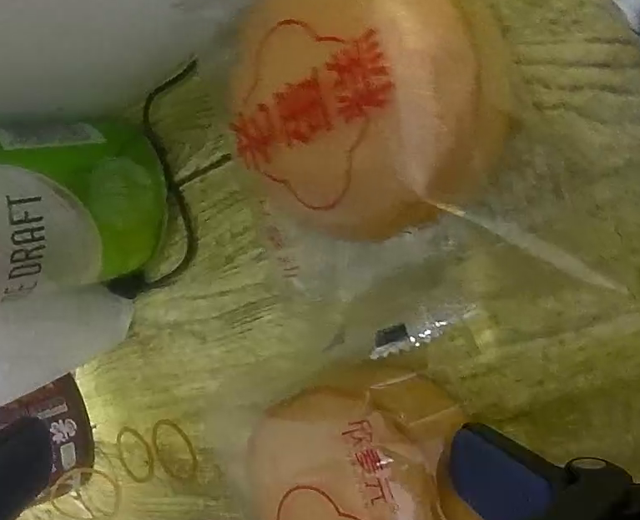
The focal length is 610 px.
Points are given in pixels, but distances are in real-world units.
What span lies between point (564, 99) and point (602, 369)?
67mm

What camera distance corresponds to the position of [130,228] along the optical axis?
0.716ft

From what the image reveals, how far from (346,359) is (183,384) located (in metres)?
0.09

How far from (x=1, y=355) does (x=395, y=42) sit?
18.4 centimetres

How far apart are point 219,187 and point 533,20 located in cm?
12.3

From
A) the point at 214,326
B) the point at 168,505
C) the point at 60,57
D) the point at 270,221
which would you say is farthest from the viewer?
the point at 168,505

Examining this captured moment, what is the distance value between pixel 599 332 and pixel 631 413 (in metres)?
0.02

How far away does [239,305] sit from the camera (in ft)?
0.73

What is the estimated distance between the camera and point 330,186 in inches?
5.40

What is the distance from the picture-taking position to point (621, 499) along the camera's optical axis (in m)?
0.08

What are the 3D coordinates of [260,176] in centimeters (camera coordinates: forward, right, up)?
(15.0, -1.4, 2.0)

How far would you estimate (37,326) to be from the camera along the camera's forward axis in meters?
0.23

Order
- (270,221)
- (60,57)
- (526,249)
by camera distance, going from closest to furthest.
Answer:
(526,249) < (60,57) < (270,221)

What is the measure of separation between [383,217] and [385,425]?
0.05 m

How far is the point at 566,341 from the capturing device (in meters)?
0.15

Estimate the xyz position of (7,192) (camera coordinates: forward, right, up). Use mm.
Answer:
(177, -97, 22)

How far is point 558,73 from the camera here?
140mm

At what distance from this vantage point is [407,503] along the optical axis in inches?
5.64

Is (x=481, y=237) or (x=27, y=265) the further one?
(x=27, y=265)

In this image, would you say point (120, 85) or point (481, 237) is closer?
point (481, 237)

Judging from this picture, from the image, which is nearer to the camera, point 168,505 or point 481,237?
point 481,237

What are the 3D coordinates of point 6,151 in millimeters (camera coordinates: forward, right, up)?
(182, -101, 36)

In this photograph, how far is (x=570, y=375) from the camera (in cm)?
15.1
